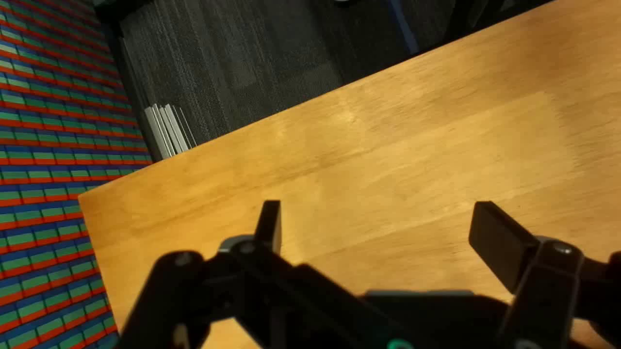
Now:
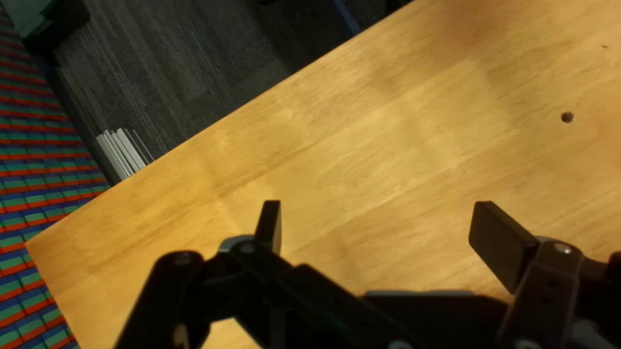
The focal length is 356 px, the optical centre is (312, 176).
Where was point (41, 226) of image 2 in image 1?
[85, 183]
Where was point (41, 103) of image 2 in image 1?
[102, 69]
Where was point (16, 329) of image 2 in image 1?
[47, 275]
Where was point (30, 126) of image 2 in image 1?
[89, 88]
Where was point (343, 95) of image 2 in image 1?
[407, 107]
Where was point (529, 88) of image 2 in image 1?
[603, 132]
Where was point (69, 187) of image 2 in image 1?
[114, 151]
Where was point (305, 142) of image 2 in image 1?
[361, 147]
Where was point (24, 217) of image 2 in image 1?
[70, 171]
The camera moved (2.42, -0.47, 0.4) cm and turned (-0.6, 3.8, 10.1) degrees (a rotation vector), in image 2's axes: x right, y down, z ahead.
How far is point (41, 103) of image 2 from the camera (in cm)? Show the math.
Same point in image 1: (102, 69)
Lens distortion: small
With the camera's turn undone = (102, 69) rotated by (0.6, -3.8, -10.1) degrees = (51, 103)
Disparity in x = 51 - 41 = 10 px
Pixels from centre = 51 - 312 = -261 px
Depth = (focal length * move right - pixels from centre * move ahead) / disparity = (356 * 2.42 - (-261) * 0.4) / 10 = (861.52 - (-104.4)) / 10 = 965.92 / 10 = 96.6 cm
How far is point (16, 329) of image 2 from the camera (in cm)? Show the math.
Same point in image 1: (47, 275)
Lens distortion: small
With the camera's turn undone = (47, 275) rotated by (0.6, -3.8, -10.1) degrees = (32, 325)
Disparity in x = 32 - 16 = 16 px
Pixels from centre = 32 - 312 = -280 px
Depth = (focal length * move right - pixels from centre * move ahead) / disparity = (356 * 2.42 - (-280) * 0.4) / 16 = (861.52 - (-112)) / 16 = 973.52 / 16 = 60.8 cm
